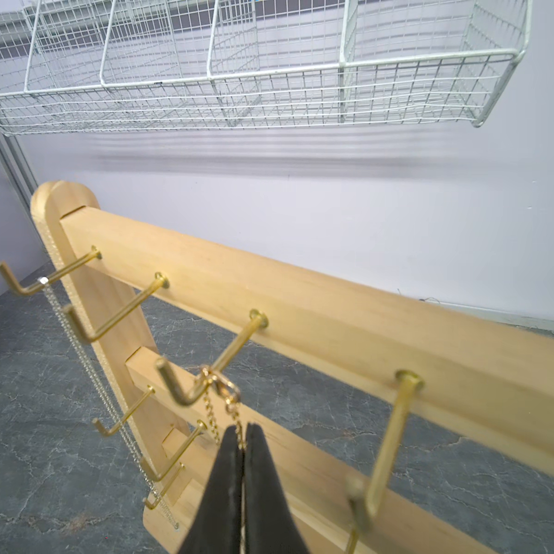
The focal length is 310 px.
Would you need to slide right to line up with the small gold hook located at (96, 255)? Nope.
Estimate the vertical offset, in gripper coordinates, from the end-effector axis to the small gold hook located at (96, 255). Up by 36 millimeters.
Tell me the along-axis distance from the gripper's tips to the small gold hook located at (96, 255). Around 53 millimeters.
